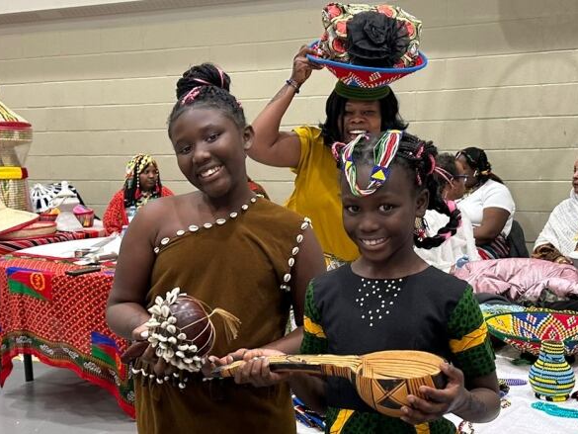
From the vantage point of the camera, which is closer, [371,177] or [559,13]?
[371,177]

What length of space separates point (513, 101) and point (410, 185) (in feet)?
14.1

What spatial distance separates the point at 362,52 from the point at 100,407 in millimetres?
2215

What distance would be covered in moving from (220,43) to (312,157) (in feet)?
12.3

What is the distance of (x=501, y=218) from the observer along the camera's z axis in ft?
16.6

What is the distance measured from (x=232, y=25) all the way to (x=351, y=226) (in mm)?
5038

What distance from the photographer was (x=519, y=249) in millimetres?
5168

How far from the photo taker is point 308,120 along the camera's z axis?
19.4 ft

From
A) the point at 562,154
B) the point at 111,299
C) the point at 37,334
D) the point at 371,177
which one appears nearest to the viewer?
the point at 371,177

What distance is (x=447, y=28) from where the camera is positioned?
17.8 feet

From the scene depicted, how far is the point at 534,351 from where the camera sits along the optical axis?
10.1ft

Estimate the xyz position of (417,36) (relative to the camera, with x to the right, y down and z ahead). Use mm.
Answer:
(425, -598, 2536)

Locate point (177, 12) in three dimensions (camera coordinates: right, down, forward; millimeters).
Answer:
(-892, -1635, 6181)

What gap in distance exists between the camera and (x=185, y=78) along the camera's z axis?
1.54m

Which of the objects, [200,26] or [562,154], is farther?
[200,26]

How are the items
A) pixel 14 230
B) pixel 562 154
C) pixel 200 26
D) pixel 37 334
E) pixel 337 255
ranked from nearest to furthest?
pixel 337 255 < pixel 37 334 < pixel 14 230 < pixel 562 154 < pixel 200 26

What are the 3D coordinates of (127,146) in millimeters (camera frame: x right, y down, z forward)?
(-1348, -587, 6487)

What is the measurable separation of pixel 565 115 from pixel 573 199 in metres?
0.71

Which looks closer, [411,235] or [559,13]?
[411,235]

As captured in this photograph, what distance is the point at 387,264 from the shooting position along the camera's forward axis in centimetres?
126

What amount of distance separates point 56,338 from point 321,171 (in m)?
1.62

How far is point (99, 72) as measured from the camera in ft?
21.5

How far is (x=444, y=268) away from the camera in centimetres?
432
